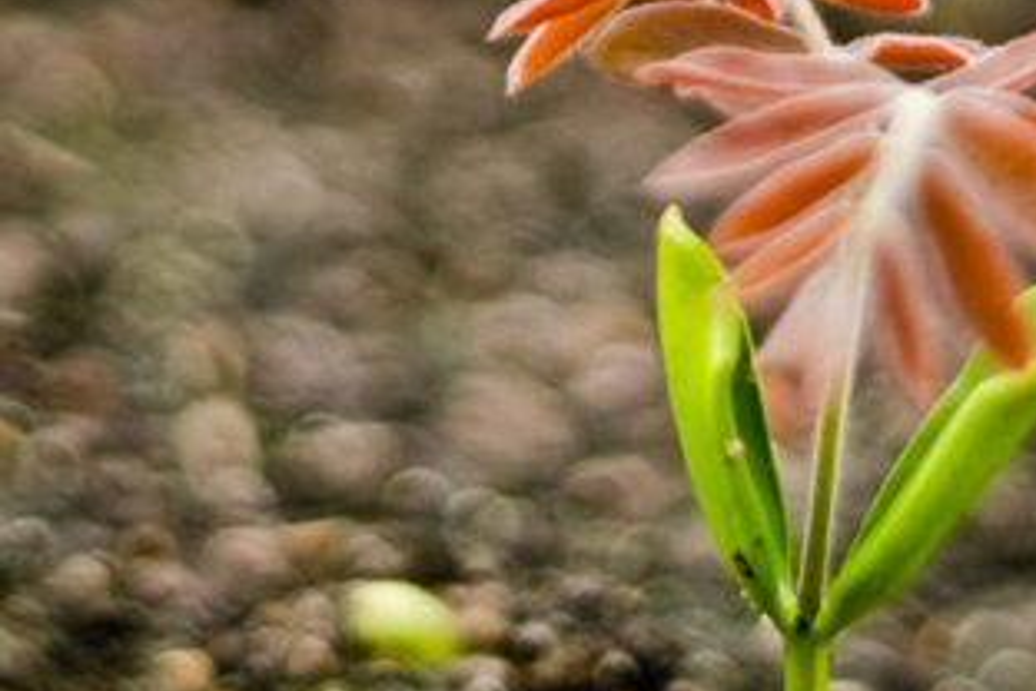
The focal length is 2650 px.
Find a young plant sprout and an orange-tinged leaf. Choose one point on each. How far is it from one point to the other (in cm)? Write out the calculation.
Young plant sprout: at (841, 277), depth ≈ 13.3 cm
Orange-tinged leaf: at (762, 141), depth ≈ 13.8 cm
Difference in the image plane ≈ 0.8 cm
Depth difference = 13.8 - 13.3 = 0.5 cm
Total distance = sqrt(difference in the image plane^2 + depth difference^2) = sqrt(0.8^2 + 0.5^2) = 0.9 cm
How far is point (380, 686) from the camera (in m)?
0.205
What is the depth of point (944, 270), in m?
0.133
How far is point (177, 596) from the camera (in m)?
0.214
